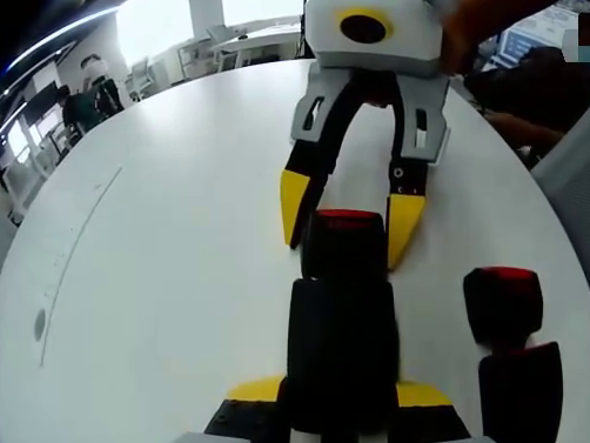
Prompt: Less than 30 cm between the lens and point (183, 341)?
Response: Yep.

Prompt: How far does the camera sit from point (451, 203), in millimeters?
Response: From the lens, point (451, 203) is about 183 mm away.

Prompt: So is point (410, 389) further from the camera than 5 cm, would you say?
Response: Yep.

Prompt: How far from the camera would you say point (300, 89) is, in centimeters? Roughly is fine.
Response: Point (300, 89) is at a depth of 39 cm.

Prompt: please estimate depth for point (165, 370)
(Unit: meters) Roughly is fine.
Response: Looking through the camera, point (165, 370) is about 0.12 m away.

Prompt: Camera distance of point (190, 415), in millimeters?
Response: The z-distance from the camera to point (190, 415) is 105 mm.

